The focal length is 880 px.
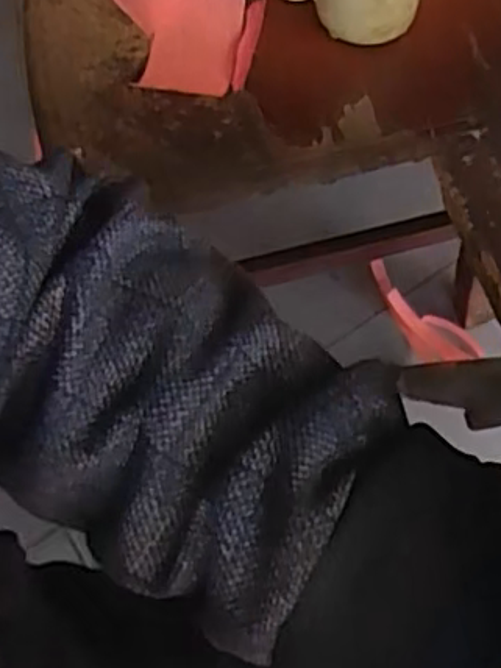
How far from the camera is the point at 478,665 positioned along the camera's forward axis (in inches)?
10.46

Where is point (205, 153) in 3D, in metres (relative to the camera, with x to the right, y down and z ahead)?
(-0.032, -0.130, 0.628)

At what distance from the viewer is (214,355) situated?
1.005 ft

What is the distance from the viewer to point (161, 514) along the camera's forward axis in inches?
12.05

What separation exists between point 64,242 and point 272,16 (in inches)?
16.35

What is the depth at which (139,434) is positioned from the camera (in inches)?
11.72

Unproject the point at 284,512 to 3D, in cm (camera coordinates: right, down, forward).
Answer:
(1.1, 5.3, 27.5)

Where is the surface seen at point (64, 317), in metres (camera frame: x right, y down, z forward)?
(-0.061, -0.006, 0.304)

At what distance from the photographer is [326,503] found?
27.5cm

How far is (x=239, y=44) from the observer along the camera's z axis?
65.2 centimetres

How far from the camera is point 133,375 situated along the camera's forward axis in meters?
0.310

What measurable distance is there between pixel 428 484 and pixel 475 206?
6.22 inches

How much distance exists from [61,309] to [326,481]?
4.21 inches

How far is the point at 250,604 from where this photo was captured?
0.281m

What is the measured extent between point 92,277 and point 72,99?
0.387 metres

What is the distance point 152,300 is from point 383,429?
0.092m

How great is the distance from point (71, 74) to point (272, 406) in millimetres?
445

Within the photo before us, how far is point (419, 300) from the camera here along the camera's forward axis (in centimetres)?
107.8

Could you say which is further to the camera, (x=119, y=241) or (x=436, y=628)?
(x=119, y=241)
